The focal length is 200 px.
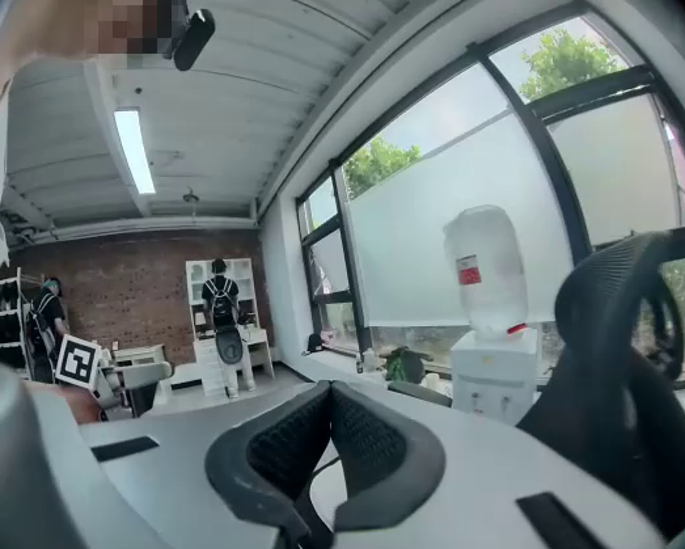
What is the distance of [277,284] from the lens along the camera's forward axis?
296.8cm

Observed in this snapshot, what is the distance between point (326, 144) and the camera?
184.6cm

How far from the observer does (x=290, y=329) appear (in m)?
2.678

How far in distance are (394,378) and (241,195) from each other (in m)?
3.353

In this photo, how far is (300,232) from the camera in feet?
9.188

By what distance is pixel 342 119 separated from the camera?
154.1cm

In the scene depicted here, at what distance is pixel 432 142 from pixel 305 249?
2.008 metres

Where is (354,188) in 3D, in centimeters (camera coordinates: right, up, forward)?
(12.9, 90.4, 198.9)

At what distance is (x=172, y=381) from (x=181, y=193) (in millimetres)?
2895

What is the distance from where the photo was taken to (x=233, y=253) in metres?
3.169

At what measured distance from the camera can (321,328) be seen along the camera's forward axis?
2663 mm

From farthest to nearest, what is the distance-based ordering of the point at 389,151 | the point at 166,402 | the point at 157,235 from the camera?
the point at 157,235
the point at 166,402
the point at 389,151

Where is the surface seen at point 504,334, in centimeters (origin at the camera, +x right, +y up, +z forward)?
(57.0, -20.4, 57.2)

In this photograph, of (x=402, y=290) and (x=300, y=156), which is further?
(x=300, y=156)

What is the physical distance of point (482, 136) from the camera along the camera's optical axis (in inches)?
39.33

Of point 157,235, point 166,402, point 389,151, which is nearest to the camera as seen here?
point 389,151

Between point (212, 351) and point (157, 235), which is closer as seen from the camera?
point (212, 351)

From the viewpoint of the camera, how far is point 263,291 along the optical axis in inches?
131.36

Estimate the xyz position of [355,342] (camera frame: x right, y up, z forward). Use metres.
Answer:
(0.157, -0.791, 2.225)

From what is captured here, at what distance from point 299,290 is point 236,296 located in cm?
82.7

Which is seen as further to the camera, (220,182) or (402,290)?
(220,182)

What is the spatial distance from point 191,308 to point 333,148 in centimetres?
291.2

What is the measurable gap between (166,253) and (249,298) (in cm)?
158.3
